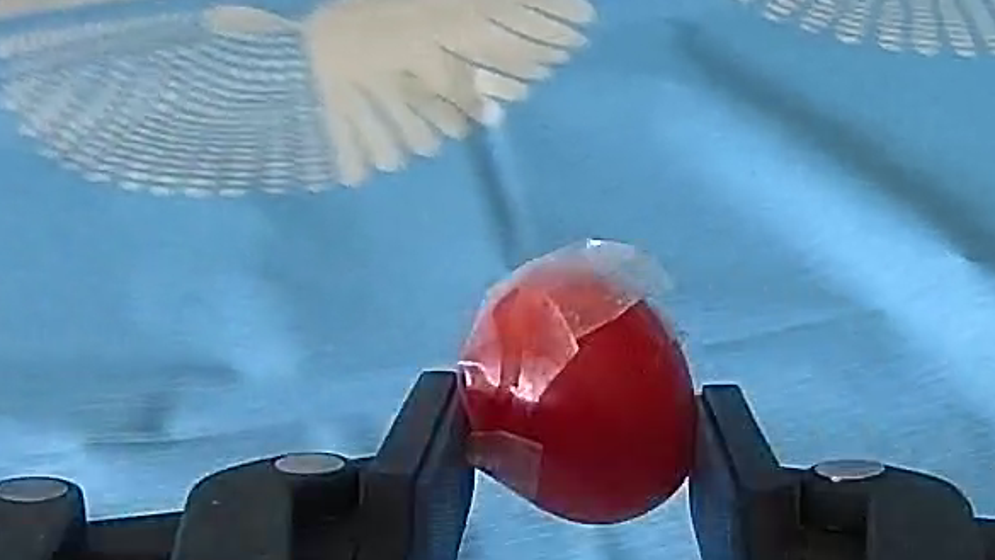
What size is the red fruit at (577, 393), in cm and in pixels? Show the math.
Real size ≈ 3.1 cm
Edge pixels: (557, 256), (597, 523)
Size in pixels = sqrt((597 - 557)^2 + (523 - 256)^2) = 270 px
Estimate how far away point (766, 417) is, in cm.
35.1
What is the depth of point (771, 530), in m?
0.100
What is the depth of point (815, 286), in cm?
38.9
